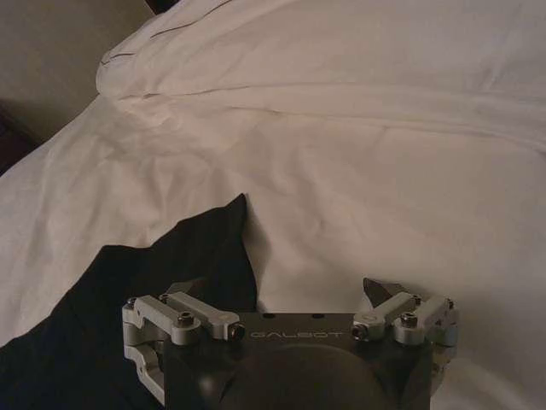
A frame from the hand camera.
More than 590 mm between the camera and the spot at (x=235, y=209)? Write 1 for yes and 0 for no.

0

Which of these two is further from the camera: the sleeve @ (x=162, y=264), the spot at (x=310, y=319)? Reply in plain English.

The sleeve @ (x=162, y=264), it's more distant.

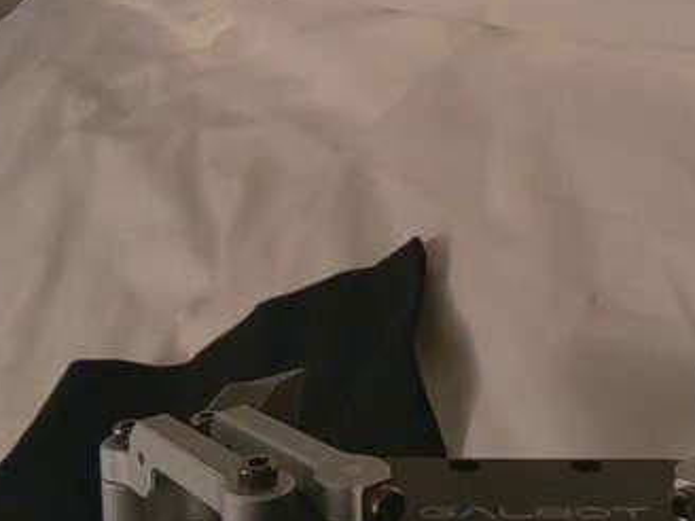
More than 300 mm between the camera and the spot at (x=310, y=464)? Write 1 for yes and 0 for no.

0

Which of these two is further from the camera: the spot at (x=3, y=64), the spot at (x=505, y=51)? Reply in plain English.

The spot at (x=3, y=64), it's more distant.

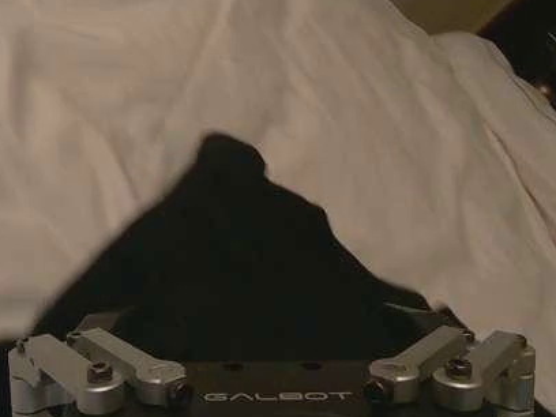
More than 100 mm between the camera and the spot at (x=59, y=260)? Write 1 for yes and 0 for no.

1

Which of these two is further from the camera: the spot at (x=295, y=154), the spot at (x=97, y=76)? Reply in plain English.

The spot at (x=295, y=154), it's more distant.

